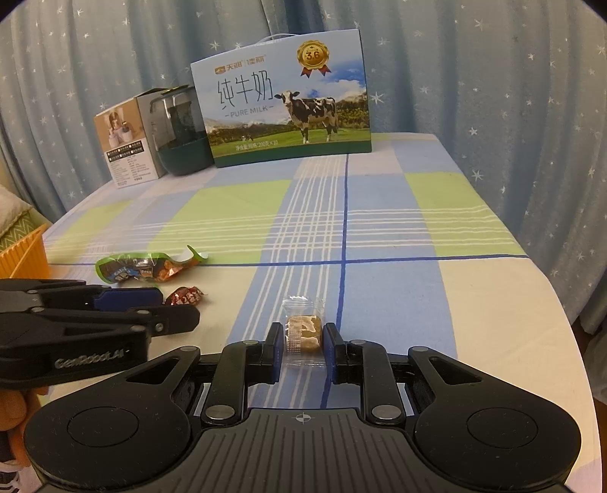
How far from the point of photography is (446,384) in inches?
2.49

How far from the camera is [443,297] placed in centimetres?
18.1

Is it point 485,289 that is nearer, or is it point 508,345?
point 508,345

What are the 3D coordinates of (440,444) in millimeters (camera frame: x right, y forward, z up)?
(28, 44, -37)

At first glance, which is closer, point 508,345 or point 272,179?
point 508,345

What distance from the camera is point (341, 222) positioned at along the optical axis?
0.887 feet

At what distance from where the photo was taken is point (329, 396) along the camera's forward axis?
0.474 ft

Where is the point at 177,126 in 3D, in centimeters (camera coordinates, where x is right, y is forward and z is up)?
(-22.7, 43.8, 24.8)

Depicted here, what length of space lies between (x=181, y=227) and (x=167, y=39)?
0.591 meters

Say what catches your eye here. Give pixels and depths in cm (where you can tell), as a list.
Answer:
- orange basket (25, 257)
- clear-wrapped brown candy (304, 332)
- pouch (148, 267): 23.4 cm
- red snack (184, 296): 20.4 cm

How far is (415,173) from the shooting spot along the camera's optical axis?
33.8 cm

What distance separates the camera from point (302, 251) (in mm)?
246

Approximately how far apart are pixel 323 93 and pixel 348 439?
435mm

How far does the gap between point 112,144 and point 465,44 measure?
78.4 centimetres

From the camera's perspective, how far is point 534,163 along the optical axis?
1.818 feet

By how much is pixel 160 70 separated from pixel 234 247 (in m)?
0.640

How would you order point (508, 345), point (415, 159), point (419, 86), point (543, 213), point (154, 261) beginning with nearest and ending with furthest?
point (508, 345), point (154, 261), point (415, 159), point (419, 86), point (543, 213)

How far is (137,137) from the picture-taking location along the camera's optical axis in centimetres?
45.6
